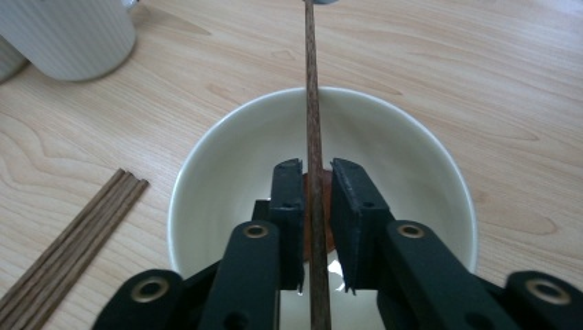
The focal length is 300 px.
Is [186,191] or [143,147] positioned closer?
[186,191]

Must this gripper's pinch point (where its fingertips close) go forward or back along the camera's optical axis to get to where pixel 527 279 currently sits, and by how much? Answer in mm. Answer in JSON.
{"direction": "back", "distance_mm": 57}

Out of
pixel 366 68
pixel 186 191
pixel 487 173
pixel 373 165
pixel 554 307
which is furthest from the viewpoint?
pixel 366 68

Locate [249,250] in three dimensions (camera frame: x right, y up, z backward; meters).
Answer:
(-0.009, -0.018, -0.062)

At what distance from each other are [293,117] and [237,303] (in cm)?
11.6

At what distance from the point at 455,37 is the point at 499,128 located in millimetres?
96

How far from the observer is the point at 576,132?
21.0 cm

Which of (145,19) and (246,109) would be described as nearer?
(246,109)

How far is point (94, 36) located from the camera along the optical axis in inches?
8.80

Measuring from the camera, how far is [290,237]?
0.246 feet

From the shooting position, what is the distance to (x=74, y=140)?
221 mm

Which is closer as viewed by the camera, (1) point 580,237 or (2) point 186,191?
(2) point 186,191

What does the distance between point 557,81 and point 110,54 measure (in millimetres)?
356

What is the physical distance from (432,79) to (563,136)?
9.7 cm

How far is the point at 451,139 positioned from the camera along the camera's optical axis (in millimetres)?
211

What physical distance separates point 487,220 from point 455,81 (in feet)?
0.373

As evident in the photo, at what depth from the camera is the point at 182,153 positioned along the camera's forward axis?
8.38 inches

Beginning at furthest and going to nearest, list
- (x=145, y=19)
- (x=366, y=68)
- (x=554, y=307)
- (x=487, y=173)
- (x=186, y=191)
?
(x=145, y=19) > (x=366, y=68) > (x=487, y=173) > (x=186, y=191) > (x=554, y=307)

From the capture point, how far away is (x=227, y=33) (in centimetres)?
27.1

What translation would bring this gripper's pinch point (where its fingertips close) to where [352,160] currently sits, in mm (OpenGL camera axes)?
(27, 9, -59)

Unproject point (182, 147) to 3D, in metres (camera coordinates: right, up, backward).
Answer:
(-0.078, 0.012, -0.215)

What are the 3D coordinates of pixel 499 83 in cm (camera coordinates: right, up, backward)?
(16.5, 6.4, -23.3)

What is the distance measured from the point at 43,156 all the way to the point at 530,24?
0.414 meters

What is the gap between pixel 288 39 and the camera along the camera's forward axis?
10.44 inches

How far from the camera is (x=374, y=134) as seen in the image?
15.2cm

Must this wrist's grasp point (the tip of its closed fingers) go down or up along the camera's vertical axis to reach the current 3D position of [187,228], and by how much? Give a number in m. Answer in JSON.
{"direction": "down", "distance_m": 0.020}

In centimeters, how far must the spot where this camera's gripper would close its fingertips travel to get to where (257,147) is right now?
5.5
